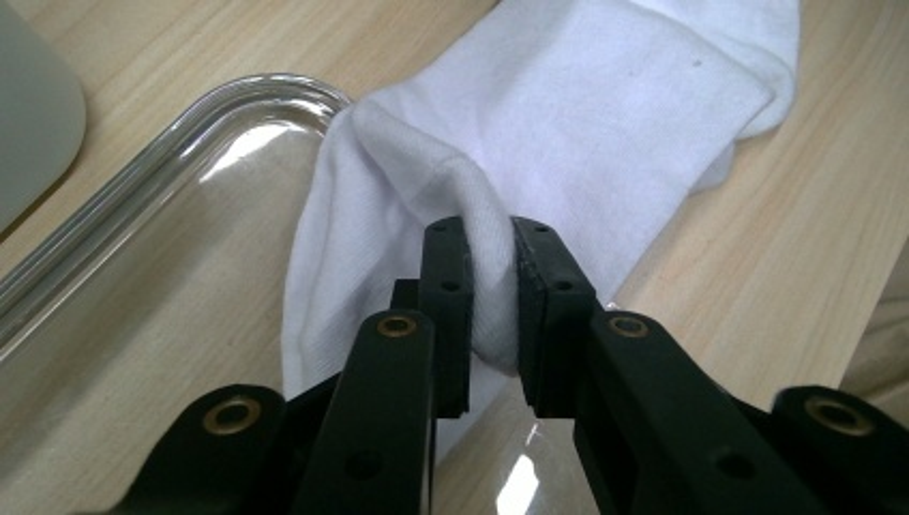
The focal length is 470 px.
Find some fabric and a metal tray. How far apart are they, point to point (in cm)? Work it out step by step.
Fabric: pixel (573, 119), depth: about 12.3 cm
Metal tray: pixel (140, 301), depth: about 12.0 cm
Offset in the image plane: about 12.3 cm
Depth offset = 12.3 - 12.0 = 0.3 cm
Total distance = sqrt(offset in the image plane^2 + depth offset^2) = sqrt(12.3^2 + 0.3^2) = 12.3 cm
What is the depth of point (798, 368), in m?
0.144
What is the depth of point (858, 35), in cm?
17.6
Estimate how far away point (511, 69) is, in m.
0.126
